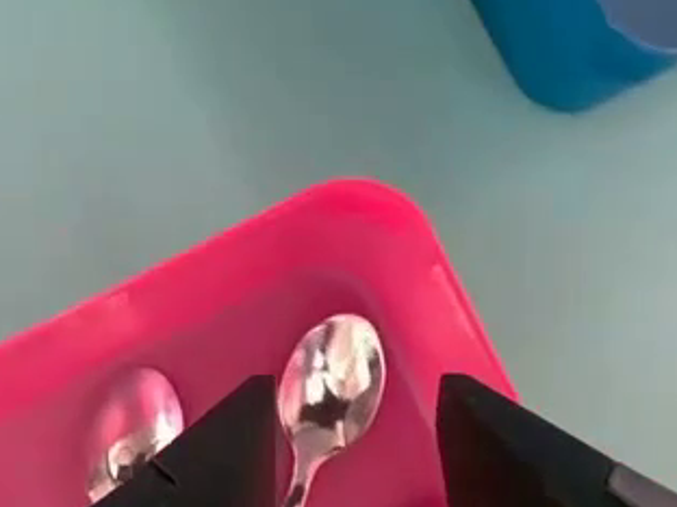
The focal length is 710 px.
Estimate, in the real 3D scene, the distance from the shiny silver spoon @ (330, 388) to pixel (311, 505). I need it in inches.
about 1.4 inches

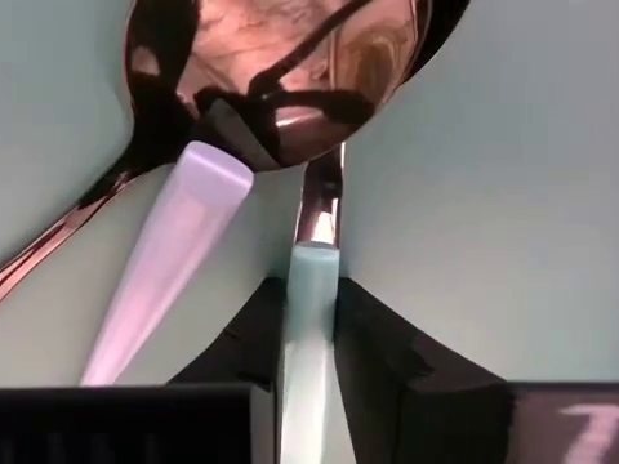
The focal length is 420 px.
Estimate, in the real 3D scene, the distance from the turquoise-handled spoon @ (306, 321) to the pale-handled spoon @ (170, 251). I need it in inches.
about 1.4 inches

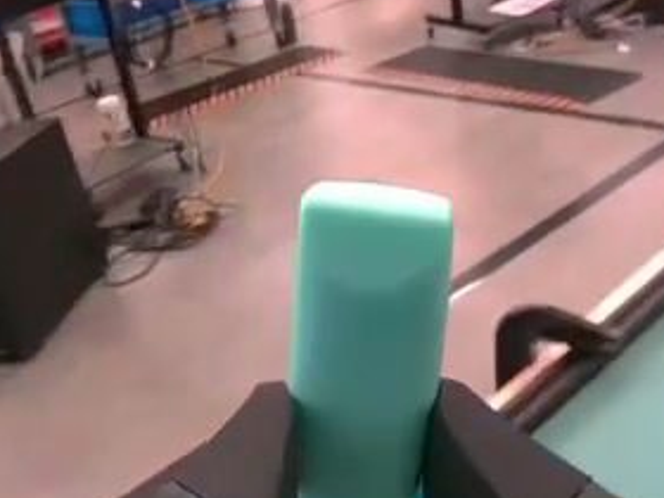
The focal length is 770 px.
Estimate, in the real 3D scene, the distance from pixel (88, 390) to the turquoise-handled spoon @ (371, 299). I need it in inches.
about 84.4 inches

